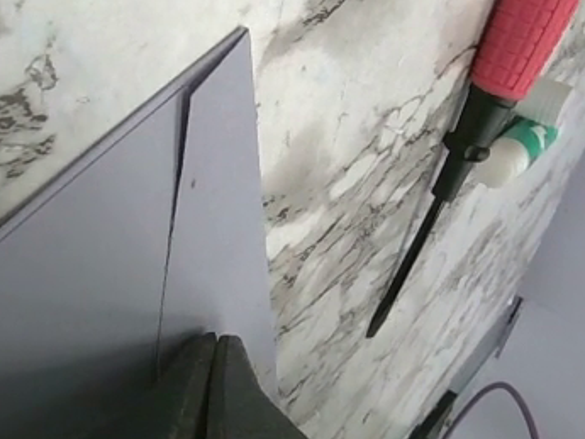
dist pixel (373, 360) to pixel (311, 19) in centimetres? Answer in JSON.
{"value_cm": 21.0}
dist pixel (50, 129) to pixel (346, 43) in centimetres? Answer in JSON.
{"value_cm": 8.0}
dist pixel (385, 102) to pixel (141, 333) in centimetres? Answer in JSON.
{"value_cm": 9.5}
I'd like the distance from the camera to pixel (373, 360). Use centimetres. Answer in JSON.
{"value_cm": 31.1}
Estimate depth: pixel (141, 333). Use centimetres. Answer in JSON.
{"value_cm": 12.3}
